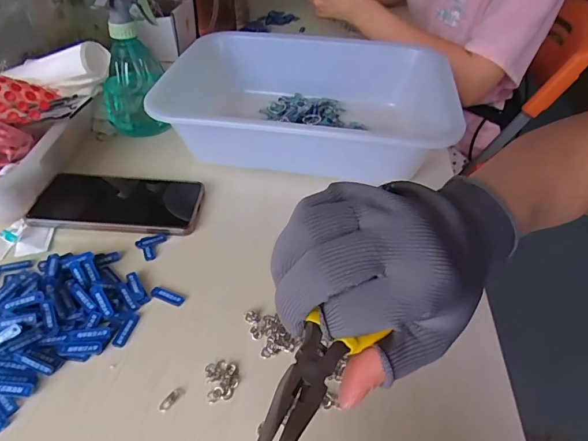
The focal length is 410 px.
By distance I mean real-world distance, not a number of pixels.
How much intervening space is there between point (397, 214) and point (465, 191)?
0.289 feet

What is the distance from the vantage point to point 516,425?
0.278 metres

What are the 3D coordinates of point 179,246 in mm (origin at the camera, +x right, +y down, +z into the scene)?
(-109, 24, 386)

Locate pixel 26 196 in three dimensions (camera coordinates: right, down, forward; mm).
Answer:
(-266, -24, 401)

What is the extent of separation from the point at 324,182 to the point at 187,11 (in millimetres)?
473

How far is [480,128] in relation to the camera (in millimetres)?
879

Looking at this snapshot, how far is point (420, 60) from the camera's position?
55.1 centimetres

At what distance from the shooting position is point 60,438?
10.25 inches

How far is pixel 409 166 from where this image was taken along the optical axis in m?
0.432

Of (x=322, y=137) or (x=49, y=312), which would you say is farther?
(x=322, y=137)

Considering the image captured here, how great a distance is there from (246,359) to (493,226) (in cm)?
19.0

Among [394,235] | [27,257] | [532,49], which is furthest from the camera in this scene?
[532,49]

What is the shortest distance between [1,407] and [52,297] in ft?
0.266

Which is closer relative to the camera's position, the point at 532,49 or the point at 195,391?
the point at 195,391

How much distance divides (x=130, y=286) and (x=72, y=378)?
0.265 ft

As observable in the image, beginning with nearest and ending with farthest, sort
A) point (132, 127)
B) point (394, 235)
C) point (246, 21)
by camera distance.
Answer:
point (394, 235)
point (132, 127)
point (246, 21)

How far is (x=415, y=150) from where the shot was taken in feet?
1.293

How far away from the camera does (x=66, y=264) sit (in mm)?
352

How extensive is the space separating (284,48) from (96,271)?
1.361 ft

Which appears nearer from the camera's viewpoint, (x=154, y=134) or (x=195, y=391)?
(x=195, y=391)

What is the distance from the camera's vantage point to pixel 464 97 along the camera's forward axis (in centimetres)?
70.0

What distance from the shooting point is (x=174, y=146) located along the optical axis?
51.1cm

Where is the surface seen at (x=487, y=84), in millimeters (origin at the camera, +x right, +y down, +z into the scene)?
(321, -225, 684)
